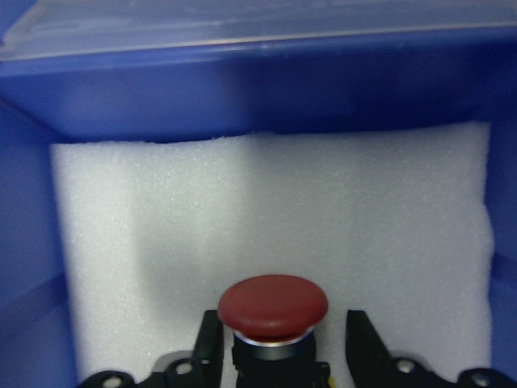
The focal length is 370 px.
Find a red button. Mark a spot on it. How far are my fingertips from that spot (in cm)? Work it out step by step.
Where the fingertips would meet: at (289, 330), depth ≈ 16.0 cm
Red button: at (270, 307), depth ≈ 12.2 cm
Ahead = object depth - fingertip depth = 12.2 - 16.0 = -3.8 cm
Right of the fingertips ≈ -0.9 cm
Down from the fingertips ≈ -2.1 cm
Distance = √(ahead² + right² + down²) = √((-3.8)² + (-0.9)² + (-2.1)²) = 4.4 cm
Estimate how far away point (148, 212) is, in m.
0.151
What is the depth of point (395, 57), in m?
0.111
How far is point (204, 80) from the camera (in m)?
0.117
